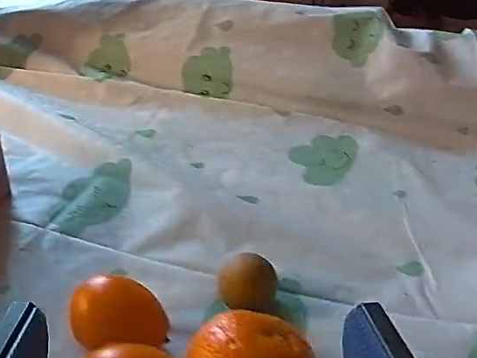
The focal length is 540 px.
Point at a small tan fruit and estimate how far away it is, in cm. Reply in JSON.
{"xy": [248, 280], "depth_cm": 21.9}
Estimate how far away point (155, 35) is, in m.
0.45
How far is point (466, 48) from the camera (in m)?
0.38
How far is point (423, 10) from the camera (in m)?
1.83
